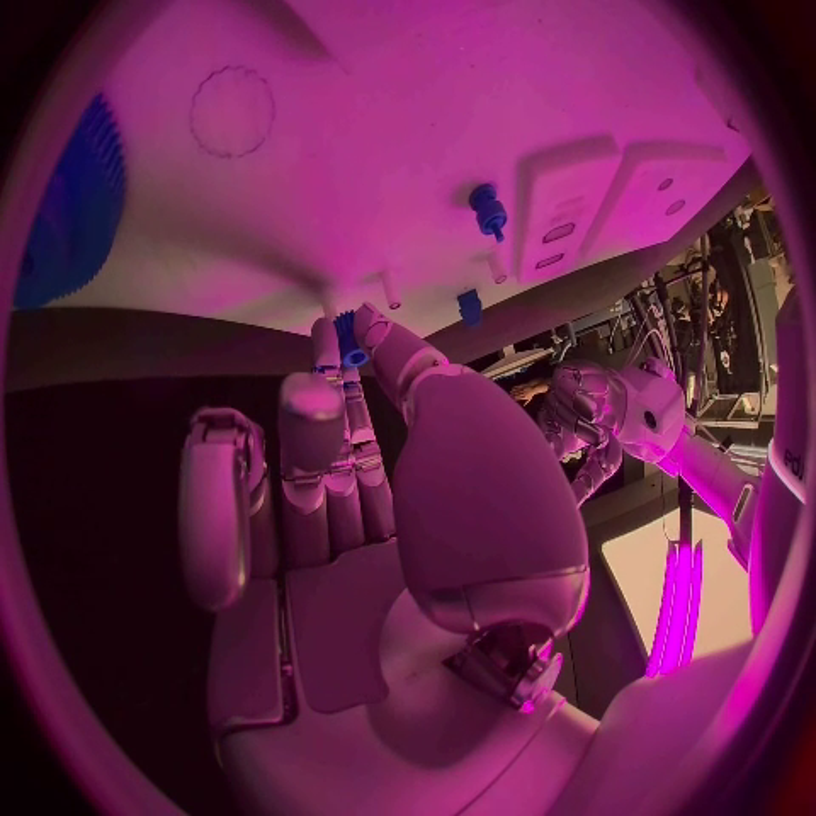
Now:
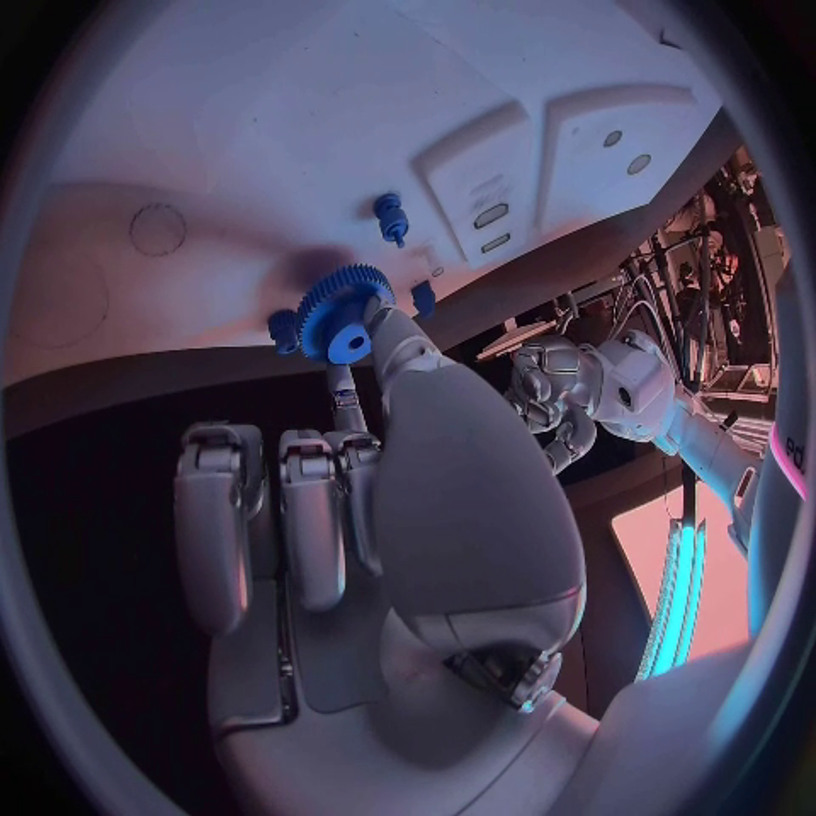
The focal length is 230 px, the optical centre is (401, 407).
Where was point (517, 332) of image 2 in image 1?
[515, 357]
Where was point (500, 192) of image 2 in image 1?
[575, 212]
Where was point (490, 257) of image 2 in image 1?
[539, 274]
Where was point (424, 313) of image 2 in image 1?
[469, 321]
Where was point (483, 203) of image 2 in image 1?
[560, 218]
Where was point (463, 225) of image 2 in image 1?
[535, 236]
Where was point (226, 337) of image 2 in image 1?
[260, 313]
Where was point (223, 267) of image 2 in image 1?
[294, 208]
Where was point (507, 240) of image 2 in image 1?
[559, 260]
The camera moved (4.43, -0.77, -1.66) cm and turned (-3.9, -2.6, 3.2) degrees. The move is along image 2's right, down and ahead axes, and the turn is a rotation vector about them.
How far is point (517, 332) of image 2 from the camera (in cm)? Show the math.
Match in image 1: (515, 357)
Lens distortion: too large to triangulate
Estimated depth ≈ 130.9 cm
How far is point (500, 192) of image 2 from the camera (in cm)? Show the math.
Match in image 1: (575, 212)
Lens distortion: too large to triangulate
Estimated depth ≈ 9.8 cm
